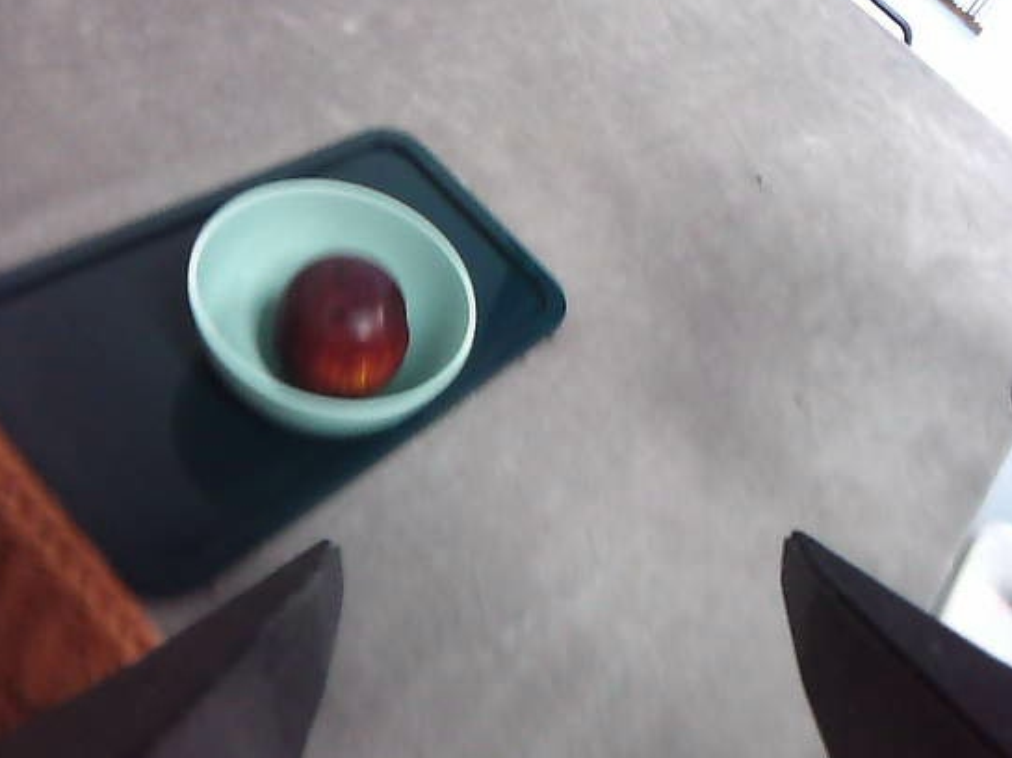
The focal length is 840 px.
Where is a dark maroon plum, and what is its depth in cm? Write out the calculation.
Location: (344, 326)
Edge pixels: (335, 394), (354, 256)
Size in the image = sqrt((354 - 335)^2 + (394 - 256)^2) = 139 px
Actual size ≈ 6.2 cm
Depth = focal length * actual size / size in the image = 840 * 6.2 / 139 = 37.5 cm
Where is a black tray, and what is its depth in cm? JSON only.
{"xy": [69, 415], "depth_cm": 34.9}
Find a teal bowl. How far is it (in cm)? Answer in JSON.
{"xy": [251, 253], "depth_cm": 39.2}
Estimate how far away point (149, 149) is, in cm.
44.2
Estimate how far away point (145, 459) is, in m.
0.351
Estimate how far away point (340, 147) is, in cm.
48.9
